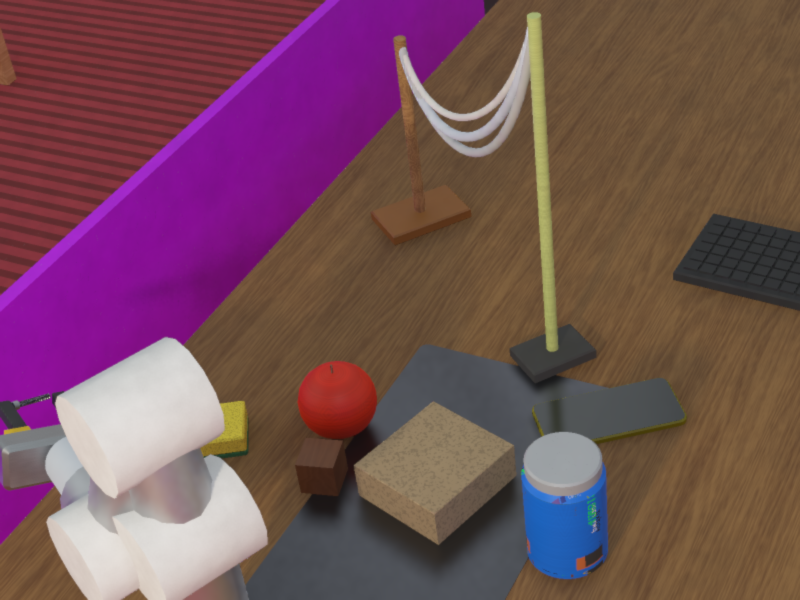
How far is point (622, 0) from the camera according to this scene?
7.272 ft

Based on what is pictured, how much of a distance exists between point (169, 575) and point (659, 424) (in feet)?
1.895

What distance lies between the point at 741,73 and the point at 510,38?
0.365 metres

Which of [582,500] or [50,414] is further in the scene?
[50,414]

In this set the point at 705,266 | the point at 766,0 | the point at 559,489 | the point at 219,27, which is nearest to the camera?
the point at 559,489

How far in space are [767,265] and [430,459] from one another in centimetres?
49.8

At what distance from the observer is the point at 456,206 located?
1.781 m

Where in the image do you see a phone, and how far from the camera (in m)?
[613,412], 1.459 m

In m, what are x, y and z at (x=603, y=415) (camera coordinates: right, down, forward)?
(0.212, 0.121, 1.457)

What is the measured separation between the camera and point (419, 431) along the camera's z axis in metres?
1.417

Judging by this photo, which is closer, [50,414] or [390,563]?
[390,563]

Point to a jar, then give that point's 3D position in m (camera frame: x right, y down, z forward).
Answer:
(565, 505), at (0.146, 0.182, 1.233)

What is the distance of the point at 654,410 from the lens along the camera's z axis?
4.772ft

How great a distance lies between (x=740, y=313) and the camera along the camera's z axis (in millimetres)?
1577

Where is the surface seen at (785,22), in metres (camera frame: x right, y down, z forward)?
(0.580, -0.418, 2.101)

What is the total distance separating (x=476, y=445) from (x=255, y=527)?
0.337m

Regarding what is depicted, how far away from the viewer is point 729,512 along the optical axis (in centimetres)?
134.5

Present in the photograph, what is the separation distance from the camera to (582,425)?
1.449 m

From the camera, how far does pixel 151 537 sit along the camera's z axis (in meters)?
1.080
